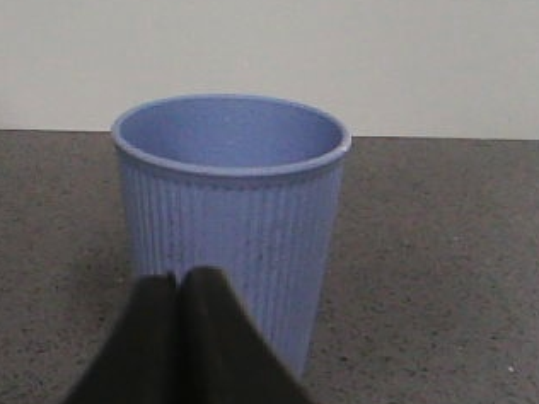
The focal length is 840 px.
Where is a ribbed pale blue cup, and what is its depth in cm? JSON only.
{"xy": [227, 174], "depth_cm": 25.2}
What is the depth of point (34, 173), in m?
0.529
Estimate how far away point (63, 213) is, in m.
0.476
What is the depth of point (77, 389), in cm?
7.8
